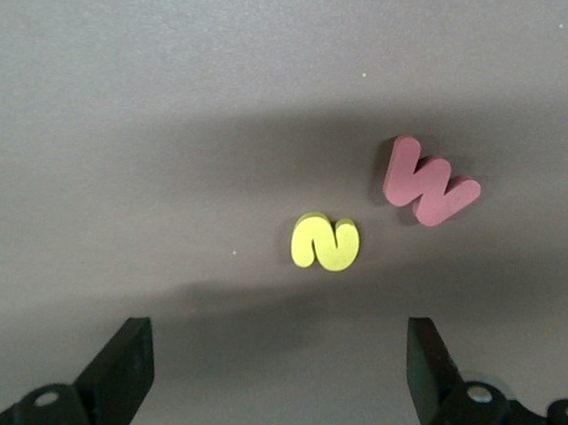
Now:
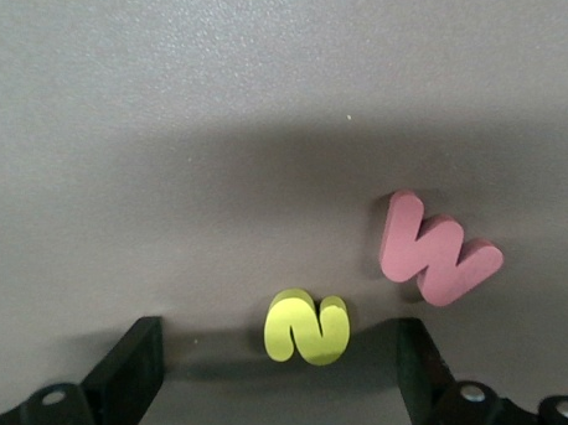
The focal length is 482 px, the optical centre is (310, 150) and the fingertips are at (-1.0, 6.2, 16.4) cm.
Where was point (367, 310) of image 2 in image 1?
[373, 230]
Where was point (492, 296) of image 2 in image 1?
[471, 220]
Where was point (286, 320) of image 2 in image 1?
[309, 235]
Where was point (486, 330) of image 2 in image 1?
[465, 247]
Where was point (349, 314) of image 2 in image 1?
[358, 231]
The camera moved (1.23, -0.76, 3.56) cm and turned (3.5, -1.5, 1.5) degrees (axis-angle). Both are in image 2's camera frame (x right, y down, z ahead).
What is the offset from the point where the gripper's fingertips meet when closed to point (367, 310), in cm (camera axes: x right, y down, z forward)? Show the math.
Same point in image 1: (373, 230)
Lens distortion: small
Without the rotation = (373, 230) rotated by (-3.5, 1.5, -1.5) degrees = (389, 259)
Shift in y = 259 - 310 = -51 px
Pixels from centre = 259 - 150 = 109 px
Depth = (focal length · move down - pixels from centre · move ahead) / shift = (482 · (-0.76) - 109 · 3.56) / (-51) = (-366.32 - 388.04) / (-51) = -754.36 / (-51) = 14.8 cm
Right of the camera = (x - centre x) · depth / focal length = (367 - 310) · 14.8 / 482 = 1.8 cm
Down from the camera = (y - centre y) · depth / focal length = (310 - 150) · 14.8 / 482 = 4.9 cm
From the fingertips = (right, down, depth) - fingertips = (1.8, 4.9, 14.8) - (-1.0, 6.2, 16.4) = (2.8, -1.3, -1.6) cm
Is that point where the fingertips would close? maybe
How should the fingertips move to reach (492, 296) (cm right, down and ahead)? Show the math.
Same point in image 1: (471, 220)
Lens distortion: small
Without the rotation = (471, 220) rotated by (-3.5, 1.5, -1.5) degrees = (489, 247)
Shift in y = 247 - 296 = -49 px
Pixels from centre = 247 - 150 = 97 px
Depth = (focal length · move down - pixels from centre · move ahead) / shift = (482 · (-0.76) - 97 · 3.56) / (-49) = (-366.32 - 345.32) / (-49) = -711.64 / (-49) = 14.5 cm
Right of the camera = (x - centre x) · depth / focal length = (492 - 310) · 14.5 / 482 = 5.5 cm
Down from the camera = (y - centre y) · depth / focal length = (296 - 150) · 14.5 / 482 = 4.4 cm
From the fingertips = (right, down, depth) - fingertips = (5.5, 4.4, 14.5) - (-1.0, 6.2, 16.4) = (6.5, -1.8, -1.9) cm
Is that point where the fingertips would close? no
